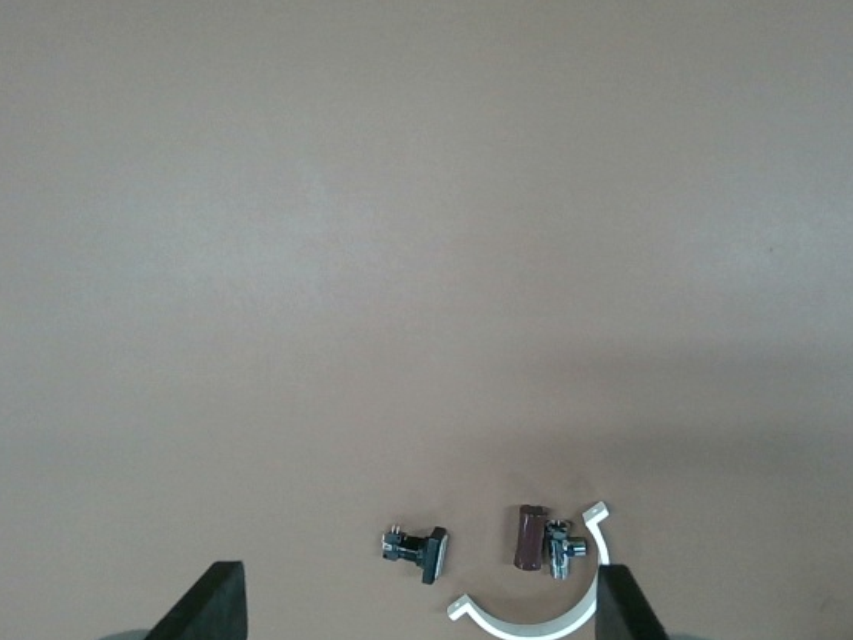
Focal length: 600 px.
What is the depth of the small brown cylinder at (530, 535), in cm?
61.9
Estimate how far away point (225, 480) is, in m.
0.62
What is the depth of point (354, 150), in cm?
58.0
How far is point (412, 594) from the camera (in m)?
0.64
